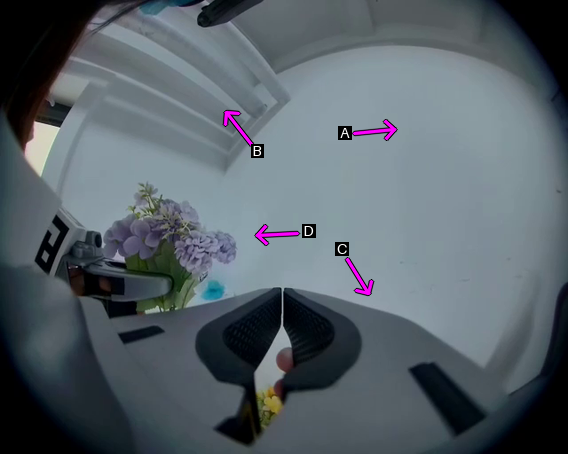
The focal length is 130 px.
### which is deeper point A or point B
Point B

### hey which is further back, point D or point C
Point D

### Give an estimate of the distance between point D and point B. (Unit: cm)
Roughly 94.3 centimetres

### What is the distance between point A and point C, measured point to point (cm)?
Roughly 66.1 centimetres

